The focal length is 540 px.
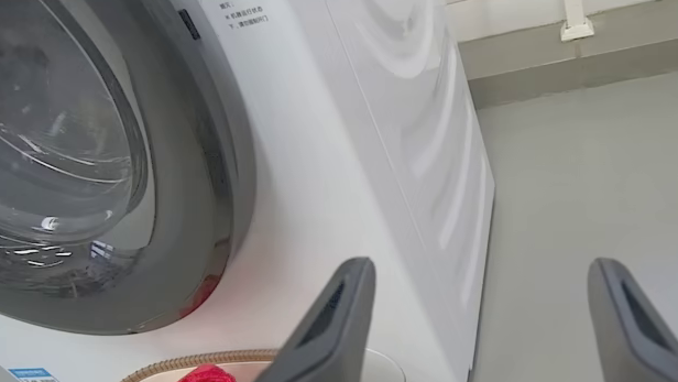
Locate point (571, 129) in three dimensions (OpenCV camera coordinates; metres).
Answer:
(0.488, -0.136, 1.086)

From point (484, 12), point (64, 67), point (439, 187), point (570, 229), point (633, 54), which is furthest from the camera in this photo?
point (484, 12)

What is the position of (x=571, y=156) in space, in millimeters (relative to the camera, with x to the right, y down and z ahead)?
(452, -71, 1002)

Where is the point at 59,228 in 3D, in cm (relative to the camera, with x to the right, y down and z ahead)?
(-27.8, 4.0, 61.8)

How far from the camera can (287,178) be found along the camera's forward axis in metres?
0.487

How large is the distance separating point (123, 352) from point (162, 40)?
462 mm

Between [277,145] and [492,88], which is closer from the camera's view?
[277,145]

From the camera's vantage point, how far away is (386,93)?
1.758ft

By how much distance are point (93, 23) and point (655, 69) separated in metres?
1.153

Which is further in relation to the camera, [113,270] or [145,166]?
[113,270]

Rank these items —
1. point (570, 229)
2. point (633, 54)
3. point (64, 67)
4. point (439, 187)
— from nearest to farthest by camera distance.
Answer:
point (64, 67) < point (439, 187) < point (570, 229) < point (633, 54)

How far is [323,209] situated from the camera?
49.6 centimetres

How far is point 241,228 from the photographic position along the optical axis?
49.9 centimetres

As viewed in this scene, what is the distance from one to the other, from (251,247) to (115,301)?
14.5cm

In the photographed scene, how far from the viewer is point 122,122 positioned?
466 millimetres

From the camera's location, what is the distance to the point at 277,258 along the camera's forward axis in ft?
1.793

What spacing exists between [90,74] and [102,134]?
0.063m

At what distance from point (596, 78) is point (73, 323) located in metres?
1.113

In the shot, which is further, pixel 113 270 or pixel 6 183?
pixel 6 183

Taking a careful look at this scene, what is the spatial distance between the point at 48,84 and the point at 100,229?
138 millimetres

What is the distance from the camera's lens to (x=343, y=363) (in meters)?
0.089

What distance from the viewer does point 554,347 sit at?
25.68 inches

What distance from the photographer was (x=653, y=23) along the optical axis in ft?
3.884
